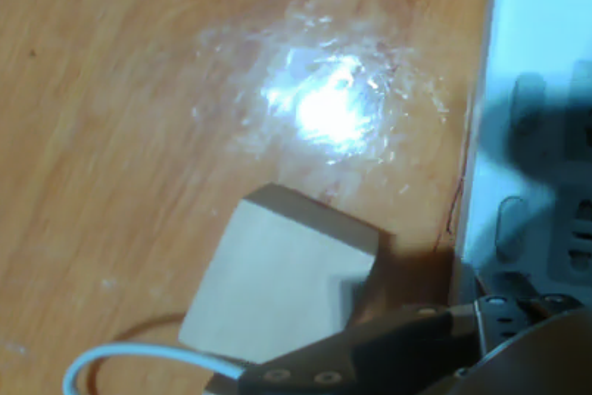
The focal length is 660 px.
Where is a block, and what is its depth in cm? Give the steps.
Location: (287, 271)
Edge pixels: (248, 360), (318, 204)
Size in the image = √((318 - 248)² + (360 - 204)²) = 171 px
True size ≈ 5.9 cm
Depth = focal length × true size / size in the image = 660 × 5.9 / 171 = 22.8 cm
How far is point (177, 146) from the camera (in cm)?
26.2
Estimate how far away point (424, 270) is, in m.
0.262
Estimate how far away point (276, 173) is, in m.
0.262
